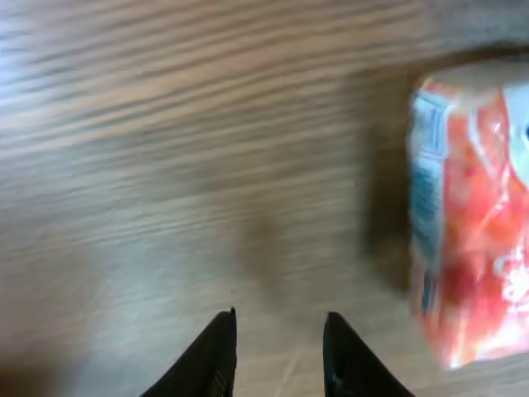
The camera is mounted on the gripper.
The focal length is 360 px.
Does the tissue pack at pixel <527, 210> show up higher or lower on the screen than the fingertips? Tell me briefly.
In the photo, the tissue pack at pixel <527, 210> appears higher than the fingertips.
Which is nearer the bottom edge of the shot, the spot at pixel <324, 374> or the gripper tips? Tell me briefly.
The spot at pixel <324, 374> is nearer the bottom of the shot than the gripper tips.
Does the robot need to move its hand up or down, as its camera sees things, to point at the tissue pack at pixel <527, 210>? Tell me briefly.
The answer is up.
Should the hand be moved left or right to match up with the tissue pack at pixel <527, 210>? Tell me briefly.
I'm going with right.
